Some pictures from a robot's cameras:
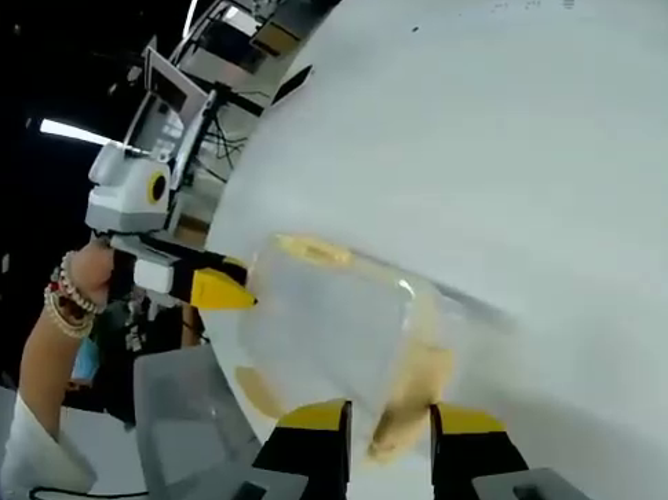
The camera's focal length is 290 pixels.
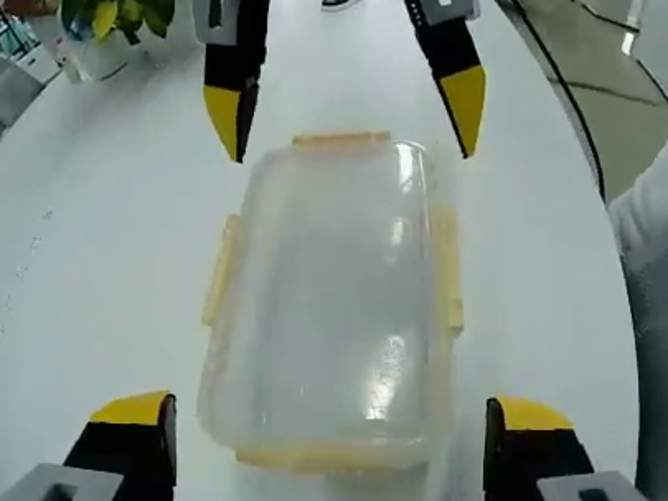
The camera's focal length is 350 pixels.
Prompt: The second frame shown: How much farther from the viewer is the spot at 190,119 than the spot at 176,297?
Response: The spot at 190,119 sits deeper in the scene than the spot at 176,297, by 13 cm.

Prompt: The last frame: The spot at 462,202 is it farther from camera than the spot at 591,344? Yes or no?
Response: yes

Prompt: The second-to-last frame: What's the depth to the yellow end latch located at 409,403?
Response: The distance between the lens and the yellow end latch located at 409,403 is 11 cm.

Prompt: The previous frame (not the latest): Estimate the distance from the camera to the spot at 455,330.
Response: The spot at 455,330 sits 17 cm from the camera.

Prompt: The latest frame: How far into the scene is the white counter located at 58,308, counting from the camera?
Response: From where the picture was taken, the white counter located at 58,308 is about 26 cm away.

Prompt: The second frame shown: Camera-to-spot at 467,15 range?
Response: The spot at 467,15 is at a depth of 11 cm.

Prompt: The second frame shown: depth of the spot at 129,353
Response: The distance from the camera to the spot at 129,353 is 23 cm.

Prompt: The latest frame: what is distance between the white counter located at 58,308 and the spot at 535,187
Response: The estimated distance from the spot at 535,187 to the white counter located at 58,308 is 45 cm.

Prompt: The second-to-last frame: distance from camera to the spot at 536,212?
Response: The spot at 536,212 has a depth from the camera of 15 cm.

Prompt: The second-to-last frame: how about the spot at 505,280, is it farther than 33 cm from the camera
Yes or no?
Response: no

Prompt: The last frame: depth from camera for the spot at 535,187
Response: The photo places the spot at 535,187 at a depth of 25 cm.

